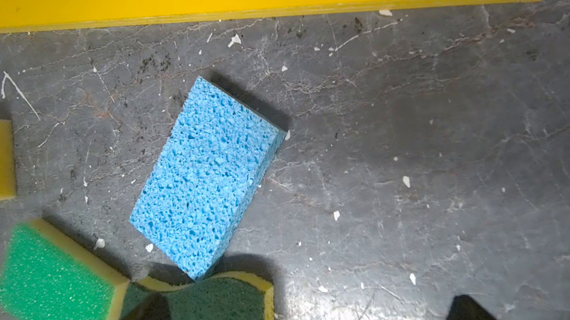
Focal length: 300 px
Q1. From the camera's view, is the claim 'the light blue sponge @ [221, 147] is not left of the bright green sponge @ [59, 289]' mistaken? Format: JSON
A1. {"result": "no"}

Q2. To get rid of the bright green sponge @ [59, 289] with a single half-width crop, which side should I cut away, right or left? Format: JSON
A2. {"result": "left"}

